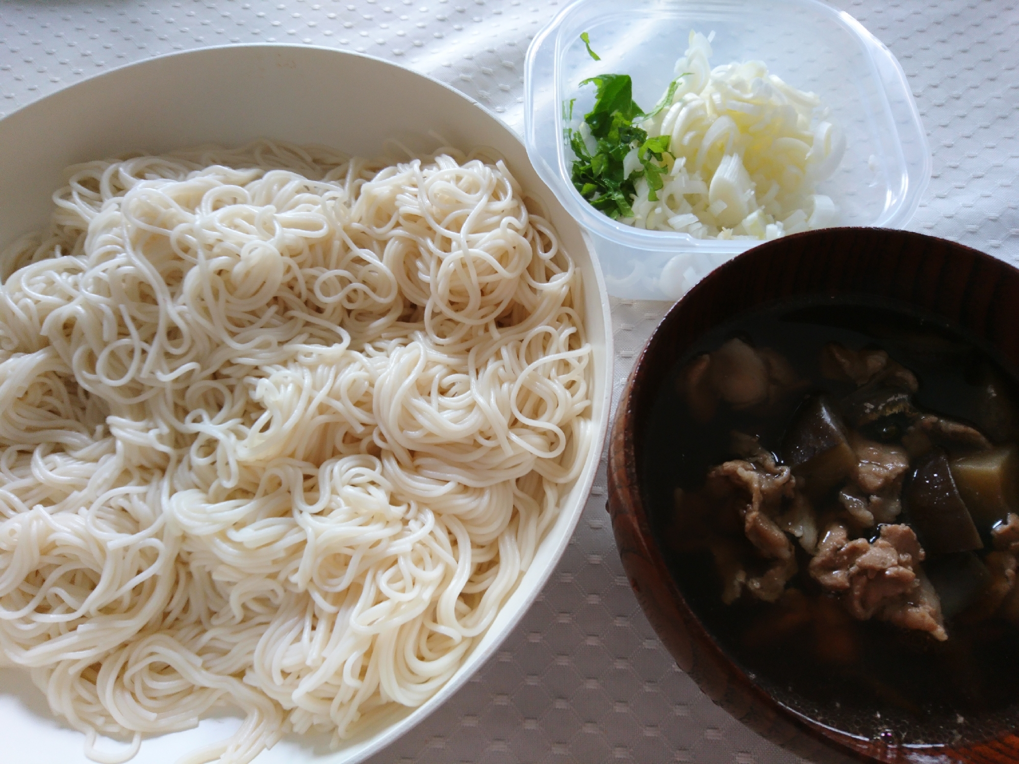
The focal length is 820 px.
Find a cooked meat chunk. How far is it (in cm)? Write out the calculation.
Pixel: (757, 510)
Opposite edges: (741, 433), (775, 598)
Size in pixels = √((775 - 741)² + (598 - 433)²) = 168 px
Real size ≈ 3.9 cm
Depth = focal length · real size / size in pixels = 820 · 3.9 / 168 = 19.0 cm
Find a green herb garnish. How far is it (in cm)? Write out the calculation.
Pixel: (616, 143)
Opposite edges: (586, 33), (614, 219)
Size in pixels = √((614 - 586)² + (219 - 33)²) = 188 px
Real size ≈ 6.0 cm
Depth = focal length · real size / size in pixels = 820 · 6.0 / 188 = 26.2 cm
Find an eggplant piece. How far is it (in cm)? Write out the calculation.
Pixel: (818, 446)
Opposite edges: (812, 395), (822, 495)
Size in pixels = √((822 - 812)² + (495 - 395)²) = 100 px
Real size ≈ 2.4 cm
Depth = focal length · real size / size in pixels = 820 · 2.4 / 100 = 19.7 cm
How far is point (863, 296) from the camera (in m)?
0.205
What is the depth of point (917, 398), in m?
0.203
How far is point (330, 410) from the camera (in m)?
0.224
